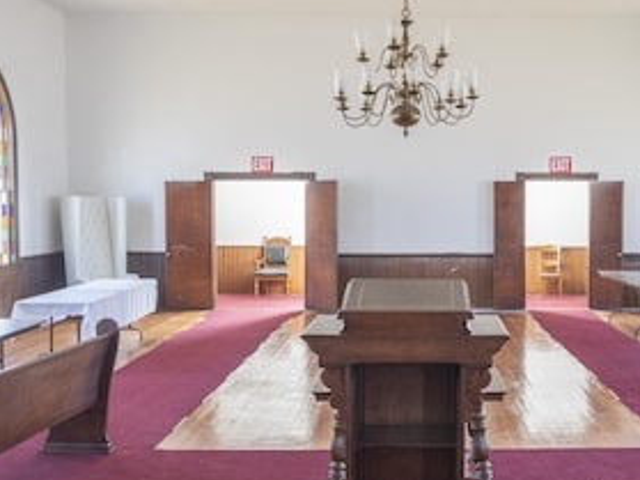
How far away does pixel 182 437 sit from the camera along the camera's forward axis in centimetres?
505

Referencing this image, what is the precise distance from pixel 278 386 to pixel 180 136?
5.11m

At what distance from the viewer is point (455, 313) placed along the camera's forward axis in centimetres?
281

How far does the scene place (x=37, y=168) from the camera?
9997 mm

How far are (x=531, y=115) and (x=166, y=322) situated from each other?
16.8ft

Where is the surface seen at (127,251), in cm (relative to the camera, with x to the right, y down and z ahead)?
(-239, 14, 1071)

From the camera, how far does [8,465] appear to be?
4.61 metres

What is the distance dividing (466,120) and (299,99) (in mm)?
2143

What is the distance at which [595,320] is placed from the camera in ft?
30.6

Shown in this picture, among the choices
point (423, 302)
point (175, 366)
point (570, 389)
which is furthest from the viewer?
point (175, 366)

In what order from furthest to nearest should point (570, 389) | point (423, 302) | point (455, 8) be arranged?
point (455, 8) → point (570, 389) → point (423, 302)

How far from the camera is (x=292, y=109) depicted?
10.4 meters

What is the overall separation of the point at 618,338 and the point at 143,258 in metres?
5.93

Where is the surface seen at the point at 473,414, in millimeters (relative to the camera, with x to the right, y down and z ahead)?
(645, 727, 3371)

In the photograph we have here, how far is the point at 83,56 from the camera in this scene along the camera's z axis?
1065 cm

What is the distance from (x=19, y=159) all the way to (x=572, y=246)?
25.7 feet

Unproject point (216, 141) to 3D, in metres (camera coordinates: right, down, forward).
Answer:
(-1.27, -1.25, 10.55)

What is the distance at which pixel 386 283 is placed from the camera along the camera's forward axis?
362cm

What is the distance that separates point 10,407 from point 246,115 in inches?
276

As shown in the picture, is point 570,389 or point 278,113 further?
point 278,113

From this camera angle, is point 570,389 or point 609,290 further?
point 609,290

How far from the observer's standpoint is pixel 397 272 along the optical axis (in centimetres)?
1046

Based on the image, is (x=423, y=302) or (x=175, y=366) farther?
(x=175, y=366)
